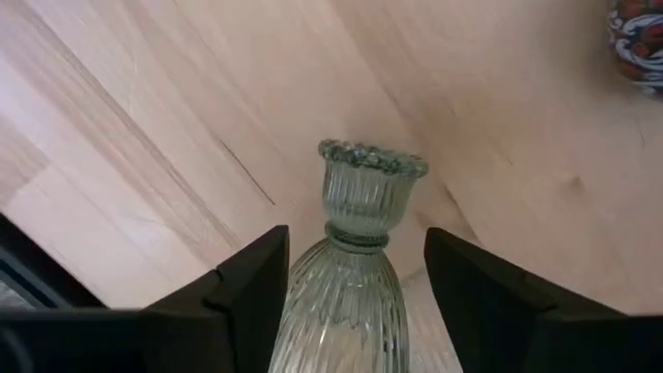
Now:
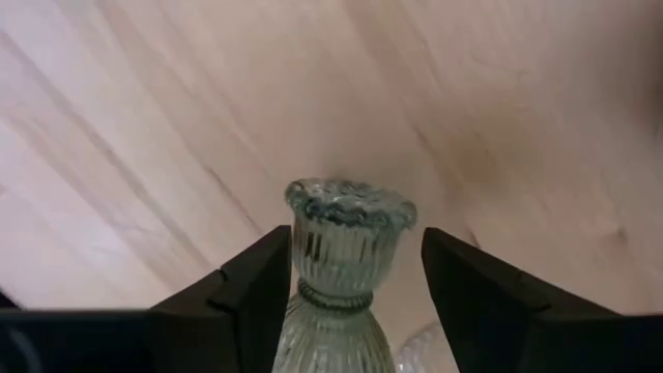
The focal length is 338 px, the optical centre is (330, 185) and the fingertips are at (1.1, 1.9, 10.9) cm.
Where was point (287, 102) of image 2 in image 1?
[284, 79]
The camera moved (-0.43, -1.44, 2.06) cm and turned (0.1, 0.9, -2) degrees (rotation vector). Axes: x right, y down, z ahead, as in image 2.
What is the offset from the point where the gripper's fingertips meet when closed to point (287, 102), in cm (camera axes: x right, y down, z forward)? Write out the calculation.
In image 1: (284, 79)
Lens distortion: small
Without the rotation = (284, 79) rotated by (-0.1, -0.9, 2) degrees = (282, 78)
Shift in y = 78 − 102 = -24 px
Pixels from centre = 78 − 185 = -107 px
Depth = (focal length × move down − pixels from centre × move ahead) ÷ shift = (338 × (-1.44) − (-107) × 2.06) ÷ (-24) = (-486.72 − (-220.42)) ÷ (-24) = -266.3 ÷ (-24) = 11.1 cm
Right of the camera = (x − centre x) × depth ÷ focal length = (287 − 330) × 11.1 ÷ 338 = -1.4 cm
Down from the camera = (y − centre y) × depth ÷ focal length = (102 − 185) × 11.1 ÷ 338 = -2.7 cm
From the fingertips = (right, down, depth) − fingertips = (-1.4, -2.7, 11.1) − (1.1, 1.9, 10.9) = (-2.5, -4.6, 0.2) cm
Would the fingertips close on that exact spot? no
